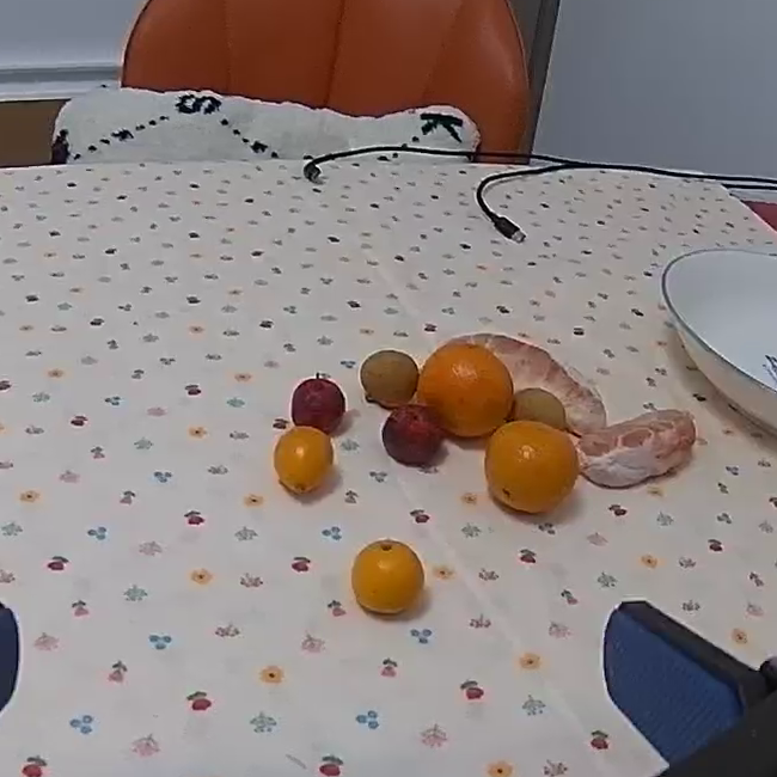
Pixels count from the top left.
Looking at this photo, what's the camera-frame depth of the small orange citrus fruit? 300 mm
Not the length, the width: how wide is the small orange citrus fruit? 26 mm
